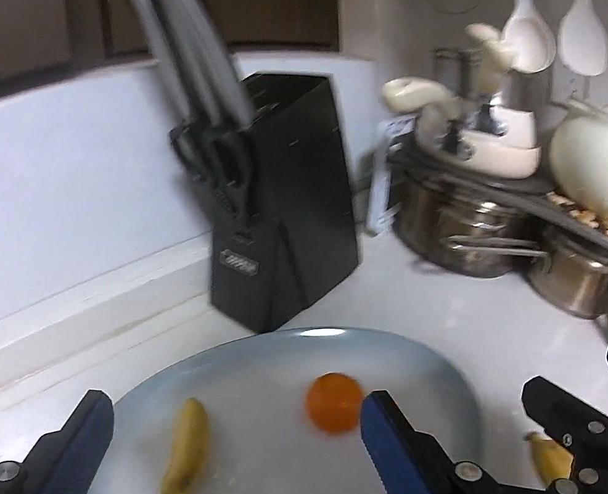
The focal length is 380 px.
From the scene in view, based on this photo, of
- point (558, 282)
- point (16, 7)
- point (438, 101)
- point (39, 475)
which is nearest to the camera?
point (39, 475)

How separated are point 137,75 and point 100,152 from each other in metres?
0.08

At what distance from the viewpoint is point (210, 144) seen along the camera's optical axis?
0.26 meters

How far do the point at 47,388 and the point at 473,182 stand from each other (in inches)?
19.96

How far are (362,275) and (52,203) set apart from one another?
353 mm

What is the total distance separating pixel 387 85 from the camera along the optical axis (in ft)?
1.02

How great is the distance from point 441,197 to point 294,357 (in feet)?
0.91

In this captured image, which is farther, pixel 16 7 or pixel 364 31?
pixel 364 31

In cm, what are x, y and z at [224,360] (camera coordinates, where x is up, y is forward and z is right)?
(-9.4, 30.1, -6.5)

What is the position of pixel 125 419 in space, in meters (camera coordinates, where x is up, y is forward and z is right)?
(-0.128, 0.238, -0.130)

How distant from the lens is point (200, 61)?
222mm

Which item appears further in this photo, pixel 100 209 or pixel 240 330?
pixel 240 330

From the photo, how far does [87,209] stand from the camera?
29.7 centimetres

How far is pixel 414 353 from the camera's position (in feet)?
1.04

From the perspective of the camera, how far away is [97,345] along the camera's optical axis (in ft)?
1.08

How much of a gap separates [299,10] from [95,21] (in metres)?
0.29

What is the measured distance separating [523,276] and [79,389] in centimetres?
57.1

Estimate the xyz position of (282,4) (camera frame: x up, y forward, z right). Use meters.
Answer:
(0.331, 0.440, -0.014)

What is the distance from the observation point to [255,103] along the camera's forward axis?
277 millimetres

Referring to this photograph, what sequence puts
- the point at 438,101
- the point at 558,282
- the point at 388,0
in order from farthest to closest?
the point at 388,0, the point at 558,282, the point at 438,101

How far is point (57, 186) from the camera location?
0.27 m

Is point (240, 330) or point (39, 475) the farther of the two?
point (240, 330)

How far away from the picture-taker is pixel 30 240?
263 mm
